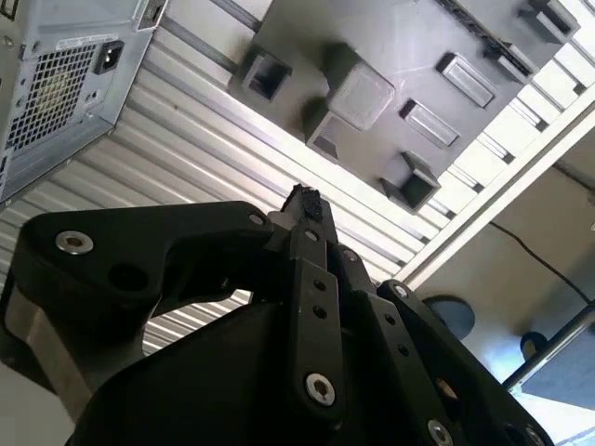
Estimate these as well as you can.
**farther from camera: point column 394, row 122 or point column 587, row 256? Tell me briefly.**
I think point column 587, row 256.

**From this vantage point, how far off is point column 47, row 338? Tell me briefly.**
It's about 0.067 m away.

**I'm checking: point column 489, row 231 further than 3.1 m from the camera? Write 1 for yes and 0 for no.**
0

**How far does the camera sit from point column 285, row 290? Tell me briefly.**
Point column 285, row 290 sits about 0.091 m away.

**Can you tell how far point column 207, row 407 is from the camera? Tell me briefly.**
About 0.058 m from the camera.

